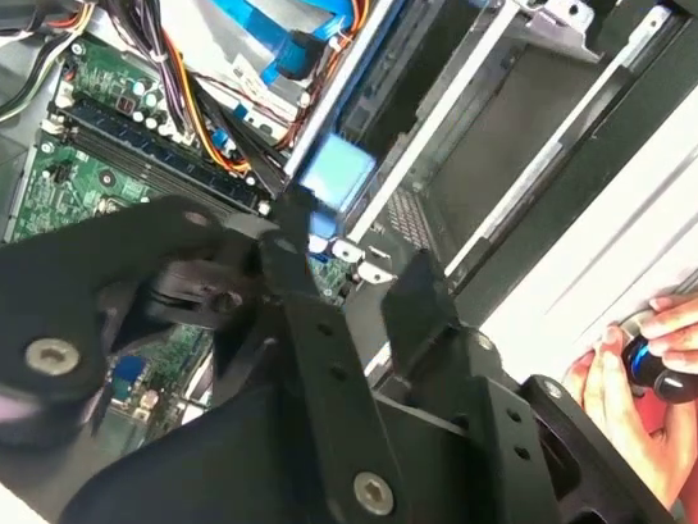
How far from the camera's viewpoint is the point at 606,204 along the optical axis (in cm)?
38.6

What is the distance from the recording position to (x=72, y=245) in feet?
0.272

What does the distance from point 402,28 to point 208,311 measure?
0.136 m

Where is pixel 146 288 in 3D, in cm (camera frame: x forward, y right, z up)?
(9.4, -3.8, -0.5)

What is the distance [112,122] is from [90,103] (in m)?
0.018

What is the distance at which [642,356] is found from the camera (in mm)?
415

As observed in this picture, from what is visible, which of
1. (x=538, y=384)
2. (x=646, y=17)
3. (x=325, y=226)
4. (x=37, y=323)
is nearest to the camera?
(x=37, y=323)

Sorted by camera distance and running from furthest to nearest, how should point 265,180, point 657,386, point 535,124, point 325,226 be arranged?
point 657,386 > point 265,180 > point 535,124 > point 325,226

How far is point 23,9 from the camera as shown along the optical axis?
0.239m

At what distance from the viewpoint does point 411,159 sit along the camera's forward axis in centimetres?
20.6

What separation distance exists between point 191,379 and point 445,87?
0.862 feet

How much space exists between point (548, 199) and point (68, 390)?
177 mm

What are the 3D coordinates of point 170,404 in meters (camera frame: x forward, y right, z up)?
(0.389, -0.140, -0.111)

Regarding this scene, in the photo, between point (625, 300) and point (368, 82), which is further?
point (625, 300)

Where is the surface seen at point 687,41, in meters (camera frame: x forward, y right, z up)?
(0.170, 0.110, 0.072)

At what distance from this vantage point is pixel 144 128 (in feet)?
1.076

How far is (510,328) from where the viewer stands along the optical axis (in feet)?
1.441

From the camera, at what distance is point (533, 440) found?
91mm

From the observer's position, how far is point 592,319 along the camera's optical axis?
43.5 cm

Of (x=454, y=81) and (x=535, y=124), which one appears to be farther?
(x=535, y=124)

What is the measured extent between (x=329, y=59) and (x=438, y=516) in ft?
0.772

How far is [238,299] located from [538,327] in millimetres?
382
